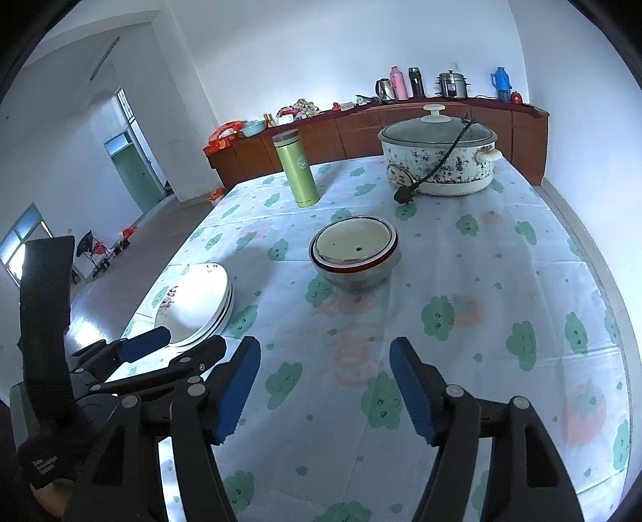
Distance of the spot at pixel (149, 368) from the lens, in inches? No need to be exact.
14 in
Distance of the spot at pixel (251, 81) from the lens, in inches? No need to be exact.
81 in
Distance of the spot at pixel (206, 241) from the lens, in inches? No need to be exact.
24 in
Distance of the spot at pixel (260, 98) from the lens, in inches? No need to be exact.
87 in
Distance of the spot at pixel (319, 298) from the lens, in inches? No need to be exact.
14 in
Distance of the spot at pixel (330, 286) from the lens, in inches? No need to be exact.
15 in
